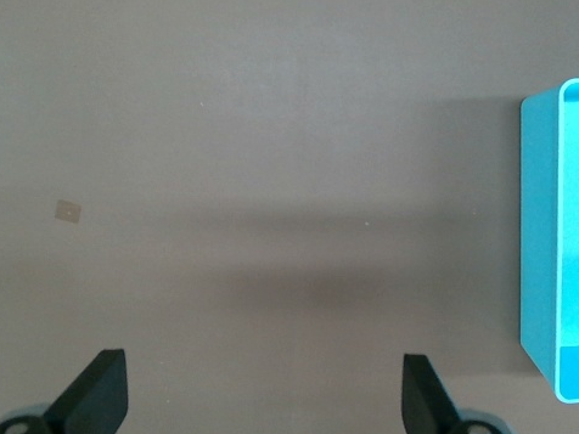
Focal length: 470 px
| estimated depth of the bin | 0.490 meters |
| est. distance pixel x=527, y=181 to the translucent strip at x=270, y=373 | no translucent strip in view |
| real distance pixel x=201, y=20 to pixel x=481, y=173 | 0.363 meters |
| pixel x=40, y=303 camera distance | 0.586 meters |
